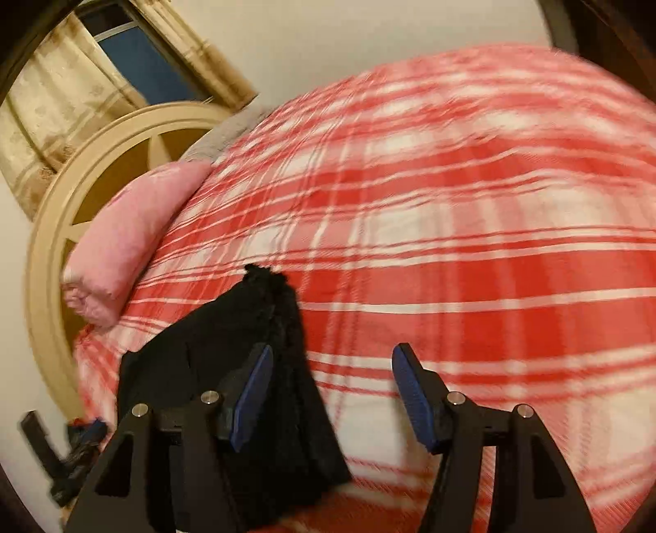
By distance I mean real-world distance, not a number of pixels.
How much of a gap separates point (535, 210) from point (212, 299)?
0.301m

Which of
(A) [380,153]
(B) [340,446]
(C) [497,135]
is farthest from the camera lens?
(A) [380,153]

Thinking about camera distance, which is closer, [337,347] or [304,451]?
[304,451]

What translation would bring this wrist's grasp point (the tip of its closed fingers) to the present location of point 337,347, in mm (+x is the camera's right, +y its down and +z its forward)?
(4, 3, 20)

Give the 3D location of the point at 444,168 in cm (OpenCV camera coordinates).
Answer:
(10.3, -10.2, 19.2)

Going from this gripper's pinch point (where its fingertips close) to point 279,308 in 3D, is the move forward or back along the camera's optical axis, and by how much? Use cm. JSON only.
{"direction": "forward", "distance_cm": 5.8}

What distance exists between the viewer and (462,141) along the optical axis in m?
0.201

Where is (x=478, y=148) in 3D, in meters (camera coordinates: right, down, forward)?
(0.142, -0.128, 0.183)

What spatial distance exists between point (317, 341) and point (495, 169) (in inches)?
7.76

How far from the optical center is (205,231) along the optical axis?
387 mm

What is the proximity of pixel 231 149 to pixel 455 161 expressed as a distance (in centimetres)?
80.1

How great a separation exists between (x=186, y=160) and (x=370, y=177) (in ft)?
2.387

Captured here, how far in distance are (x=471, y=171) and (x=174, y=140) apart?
1.258 m

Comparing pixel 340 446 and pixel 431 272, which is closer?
pixel 340 446

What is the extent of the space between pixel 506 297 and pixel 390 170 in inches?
6.66

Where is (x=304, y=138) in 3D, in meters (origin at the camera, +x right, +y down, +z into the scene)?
(-0.047, -0.272, 0.419)

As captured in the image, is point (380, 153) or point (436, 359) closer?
point (436, 359)

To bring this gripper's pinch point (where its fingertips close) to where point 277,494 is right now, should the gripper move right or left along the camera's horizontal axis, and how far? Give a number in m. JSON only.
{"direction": "left", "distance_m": 0.030}

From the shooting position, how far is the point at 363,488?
0.093 metres

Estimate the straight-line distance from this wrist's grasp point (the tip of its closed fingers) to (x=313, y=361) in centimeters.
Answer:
2.7

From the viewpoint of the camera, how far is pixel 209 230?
376 millimetres

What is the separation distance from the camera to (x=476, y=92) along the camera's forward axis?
0.812 feet

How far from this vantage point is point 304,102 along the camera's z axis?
2.449ft

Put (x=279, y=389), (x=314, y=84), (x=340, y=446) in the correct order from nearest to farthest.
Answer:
(x=340, y=446) → (x=279, y=389) → (x=314, y=84)

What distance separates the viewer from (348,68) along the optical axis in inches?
42.03

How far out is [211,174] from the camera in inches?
25.83

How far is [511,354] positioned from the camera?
0.095 meters
